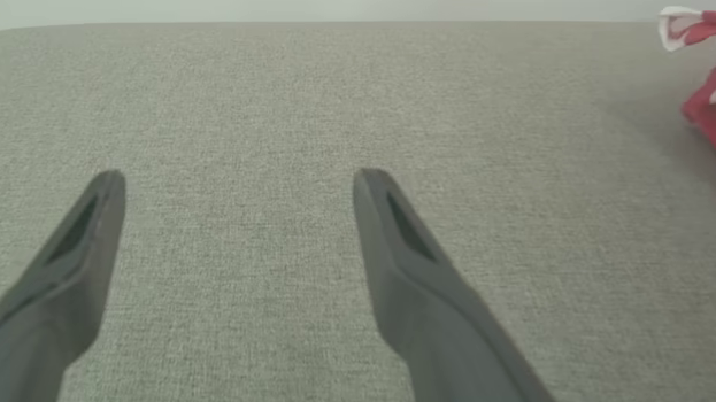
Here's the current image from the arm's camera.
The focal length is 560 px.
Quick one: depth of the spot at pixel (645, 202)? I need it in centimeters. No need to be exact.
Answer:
Around 28cm.
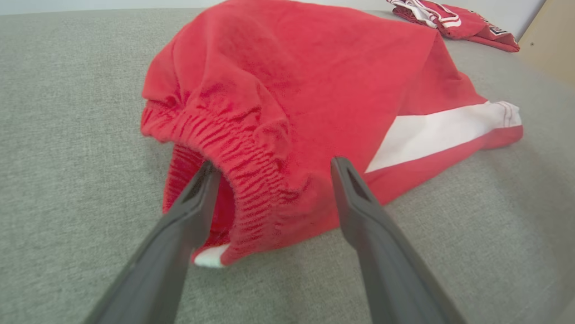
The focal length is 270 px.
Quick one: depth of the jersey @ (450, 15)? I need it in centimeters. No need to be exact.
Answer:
Around 47cm.
